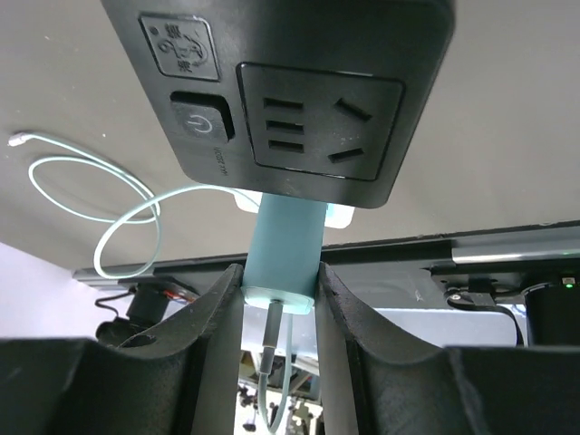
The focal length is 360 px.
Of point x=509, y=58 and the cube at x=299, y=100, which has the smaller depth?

the cube at x=299, y=100

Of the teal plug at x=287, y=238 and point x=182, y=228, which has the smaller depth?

the teal plug at x=287, y=238

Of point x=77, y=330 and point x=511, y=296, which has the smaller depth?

point x=511, y=296

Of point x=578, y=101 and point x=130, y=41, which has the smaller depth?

point x=130, y=41

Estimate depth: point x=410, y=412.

0.050 m

